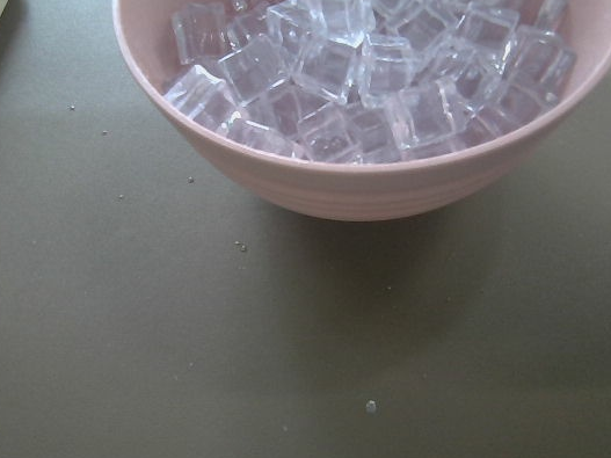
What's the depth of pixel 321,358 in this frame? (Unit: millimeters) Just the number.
241
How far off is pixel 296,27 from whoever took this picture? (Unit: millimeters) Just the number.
235
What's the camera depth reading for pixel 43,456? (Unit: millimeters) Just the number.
230
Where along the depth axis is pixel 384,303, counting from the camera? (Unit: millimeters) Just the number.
251
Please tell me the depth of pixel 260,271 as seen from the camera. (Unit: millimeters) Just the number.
263
